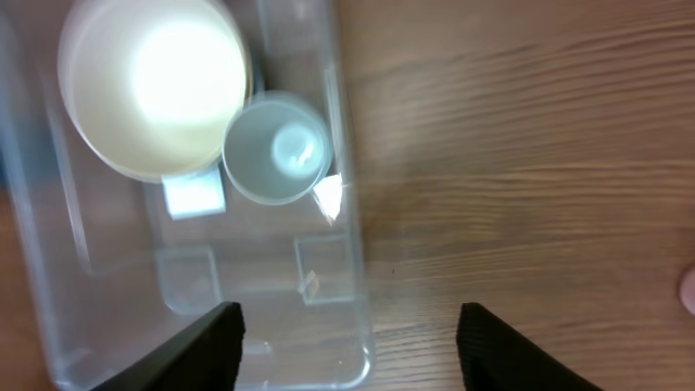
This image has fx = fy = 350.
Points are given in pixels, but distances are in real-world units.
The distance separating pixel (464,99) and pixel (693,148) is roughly 21.6 centimeters.
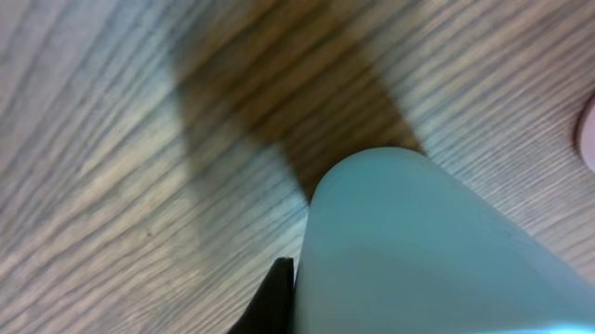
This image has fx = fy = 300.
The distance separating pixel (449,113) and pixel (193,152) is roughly 9.9 centimeters.
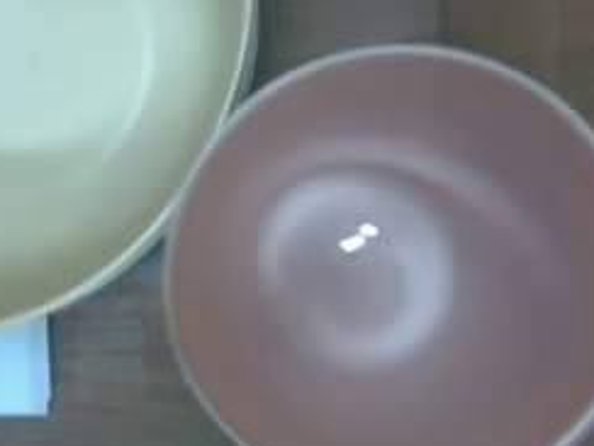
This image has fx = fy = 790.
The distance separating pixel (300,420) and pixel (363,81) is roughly 7.0 centimeters.
